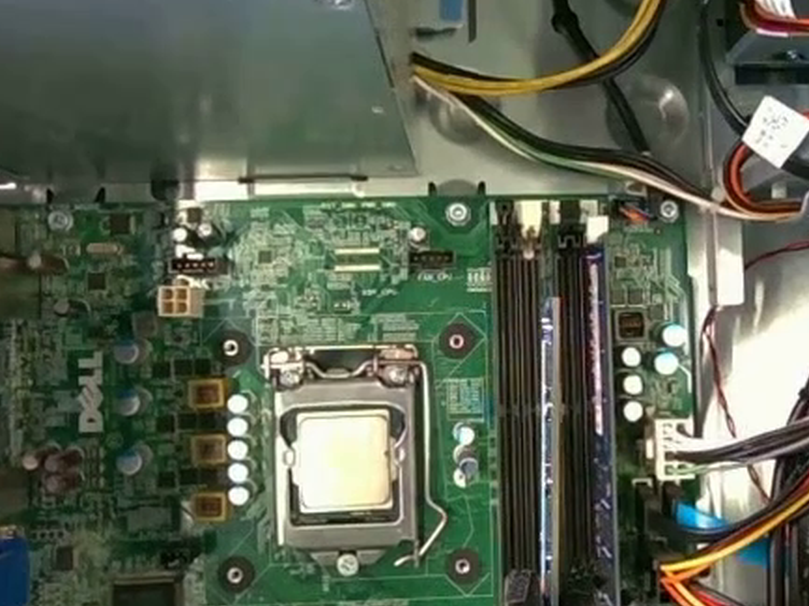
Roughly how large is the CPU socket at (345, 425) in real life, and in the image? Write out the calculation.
Real size: about 6.7 cm
Edge pixels: (344, 349), (348, 553)
Size in pixels = sqrt((348 - 344)^2 + (553 - 349)^2) = 204 px
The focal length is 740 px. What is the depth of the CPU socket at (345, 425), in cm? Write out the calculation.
Depth = focal length * real size / size in pixels = 740 * 6.7 / 204 = 24.3 cm
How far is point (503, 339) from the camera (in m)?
0.248
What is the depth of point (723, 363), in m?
0.269
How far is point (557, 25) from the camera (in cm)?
26.7
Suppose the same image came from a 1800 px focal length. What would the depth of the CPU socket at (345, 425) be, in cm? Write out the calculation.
Depth = focal length * real size / size in pixels = 1800 * 6.7 / 204 = 59.1 cm
